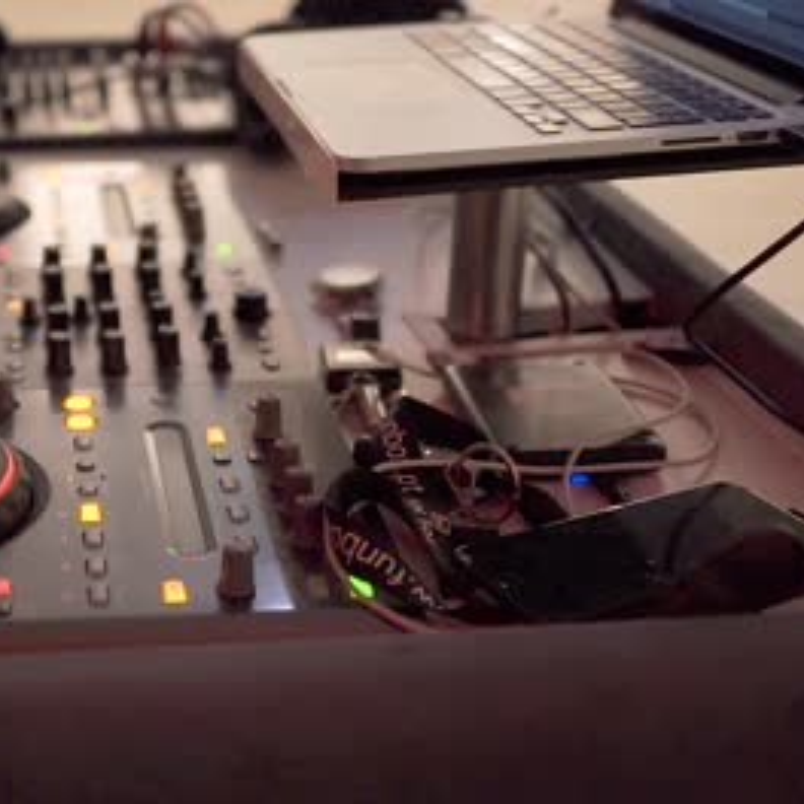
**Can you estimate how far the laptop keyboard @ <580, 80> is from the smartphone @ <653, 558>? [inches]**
About 10.9 in

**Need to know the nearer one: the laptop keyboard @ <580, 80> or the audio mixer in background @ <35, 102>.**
The laptop keyboard

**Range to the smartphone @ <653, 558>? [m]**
About 0.912 m

